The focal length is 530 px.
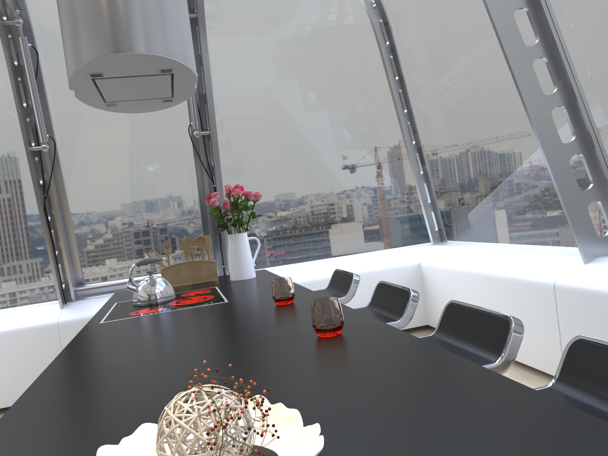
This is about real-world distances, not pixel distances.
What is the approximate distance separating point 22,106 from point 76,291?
1.53m

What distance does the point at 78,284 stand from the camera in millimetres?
4512

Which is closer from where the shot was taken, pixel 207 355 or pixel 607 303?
pixel 207 355

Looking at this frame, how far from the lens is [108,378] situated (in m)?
1.38

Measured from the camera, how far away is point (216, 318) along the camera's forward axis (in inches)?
80.5

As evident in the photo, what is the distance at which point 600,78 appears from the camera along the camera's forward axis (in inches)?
111

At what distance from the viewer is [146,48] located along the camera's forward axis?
84.0 inches

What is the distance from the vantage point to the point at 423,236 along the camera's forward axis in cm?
532

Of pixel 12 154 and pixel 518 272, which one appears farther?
pixel 12 154

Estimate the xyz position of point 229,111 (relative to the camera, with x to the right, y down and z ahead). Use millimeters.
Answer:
(-632, -990, 4469)

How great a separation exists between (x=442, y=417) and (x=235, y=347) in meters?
0.80

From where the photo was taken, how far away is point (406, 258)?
486cm

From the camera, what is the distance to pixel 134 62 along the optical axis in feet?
7.26

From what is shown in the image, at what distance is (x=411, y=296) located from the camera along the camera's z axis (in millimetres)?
2111

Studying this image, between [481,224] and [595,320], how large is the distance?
73.9 inches

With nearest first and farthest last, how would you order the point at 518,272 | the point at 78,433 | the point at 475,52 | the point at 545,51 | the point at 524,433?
the point at 524,433
the point at 78,433
the point at 545,51
the point at 518,272
the point at 475,52

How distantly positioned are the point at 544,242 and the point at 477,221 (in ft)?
2.61

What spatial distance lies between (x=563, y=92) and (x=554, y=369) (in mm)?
1620

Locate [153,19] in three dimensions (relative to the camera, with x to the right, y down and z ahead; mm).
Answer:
(-619, -856, 2166)

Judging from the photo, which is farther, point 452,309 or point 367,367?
point 452,309

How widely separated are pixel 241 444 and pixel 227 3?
4.00 meters

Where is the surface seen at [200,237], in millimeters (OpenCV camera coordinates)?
(-668, 64, 3414)

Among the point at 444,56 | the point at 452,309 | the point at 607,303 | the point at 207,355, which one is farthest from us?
the point at 444,56
